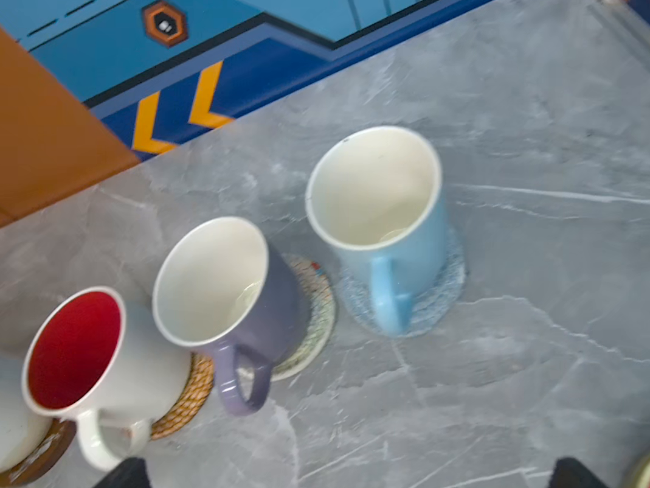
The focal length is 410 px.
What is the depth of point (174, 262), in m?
0.295
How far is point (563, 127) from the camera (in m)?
0.352
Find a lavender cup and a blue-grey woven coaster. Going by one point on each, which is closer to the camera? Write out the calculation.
Lavender cup: at (253, 306), depth: about 25.4 cm
Blue-grey woven coaster: at (435, 300), depth: about 31.0 cm
Compare the depths: 25.4 < 31.0
Answer: lavender cup
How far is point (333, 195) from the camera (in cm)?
27.3
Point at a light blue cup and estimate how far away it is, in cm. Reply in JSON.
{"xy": [374, 204], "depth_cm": 30.3}
